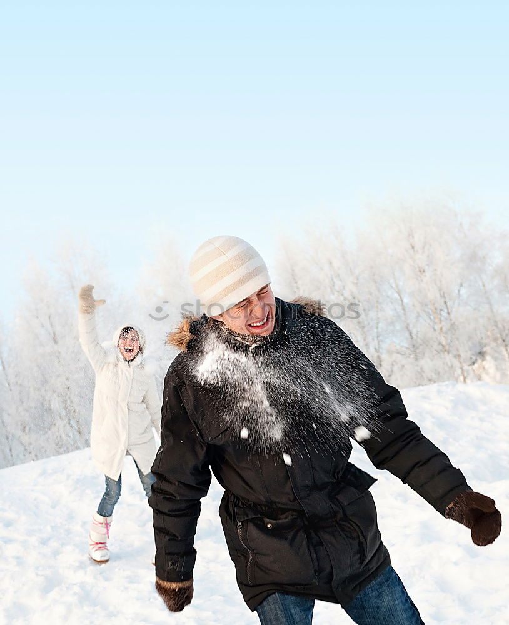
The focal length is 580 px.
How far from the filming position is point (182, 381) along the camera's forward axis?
6.82 feet

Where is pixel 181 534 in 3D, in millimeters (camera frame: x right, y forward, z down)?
(-257, 2043, 778)

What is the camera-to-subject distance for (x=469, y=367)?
2516 centimetres

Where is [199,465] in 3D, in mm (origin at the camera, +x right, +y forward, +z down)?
(-191, 2020, 531)

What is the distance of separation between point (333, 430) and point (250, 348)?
408 millimetres

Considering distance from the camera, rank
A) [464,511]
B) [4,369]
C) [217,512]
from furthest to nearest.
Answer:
[4,369]
[217,512]
[464,511]

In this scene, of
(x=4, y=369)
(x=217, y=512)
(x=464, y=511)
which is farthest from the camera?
(x=4, y=369)

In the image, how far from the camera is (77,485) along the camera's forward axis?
7.26 meters

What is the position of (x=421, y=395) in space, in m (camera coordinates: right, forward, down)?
(2.69, 9.39, 1.34)

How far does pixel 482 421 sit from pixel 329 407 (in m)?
7.27

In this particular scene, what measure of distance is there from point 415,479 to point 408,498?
4.12 meters

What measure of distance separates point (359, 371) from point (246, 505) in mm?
610

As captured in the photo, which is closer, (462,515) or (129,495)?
(462,515)

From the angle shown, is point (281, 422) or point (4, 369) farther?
point (4, 369)

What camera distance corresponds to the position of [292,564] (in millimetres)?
1885

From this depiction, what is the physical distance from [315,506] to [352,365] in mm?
503

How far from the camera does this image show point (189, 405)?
2037 millimetres

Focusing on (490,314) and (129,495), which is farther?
(490,314)

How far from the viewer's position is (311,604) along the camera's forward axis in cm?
196

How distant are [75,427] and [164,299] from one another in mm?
6515

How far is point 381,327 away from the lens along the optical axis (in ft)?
86.6

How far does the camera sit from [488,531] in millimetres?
1834

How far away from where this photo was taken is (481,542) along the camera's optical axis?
72.2 inches
